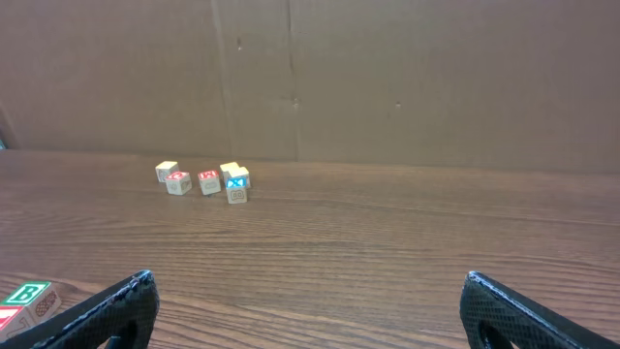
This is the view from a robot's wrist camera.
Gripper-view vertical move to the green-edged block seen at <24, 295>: Down.
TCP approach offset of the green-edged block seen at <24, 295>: 15.7 centimetres.
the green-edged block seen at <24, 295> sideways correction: 28.1 centimetres left.
